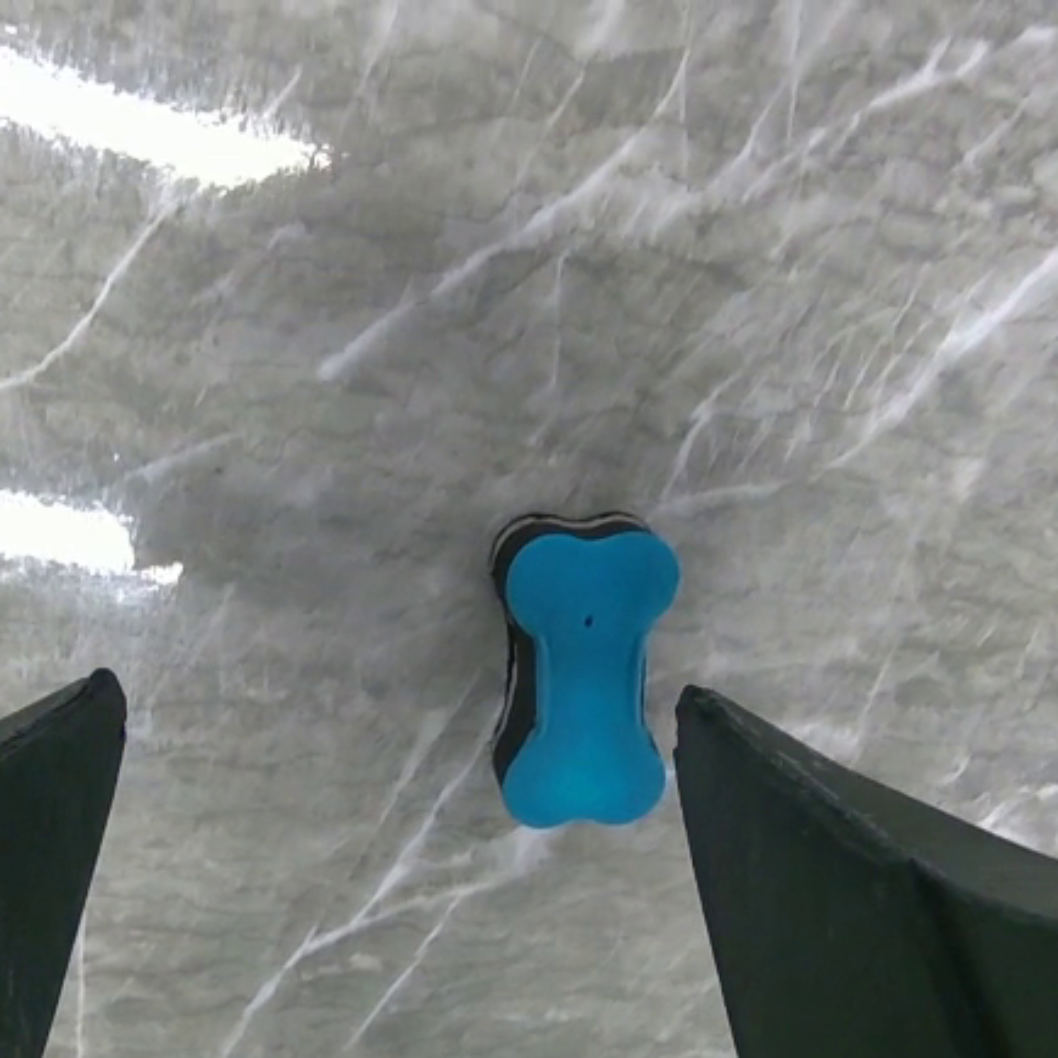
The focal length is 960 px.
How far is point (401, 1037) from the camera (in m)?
0.268
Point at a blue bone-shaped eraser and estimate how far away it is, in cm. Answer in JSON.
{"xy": [581, 586], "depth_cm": 20.4}
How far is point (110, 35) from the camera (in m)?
0.175
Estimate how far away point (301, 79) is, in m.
0.182
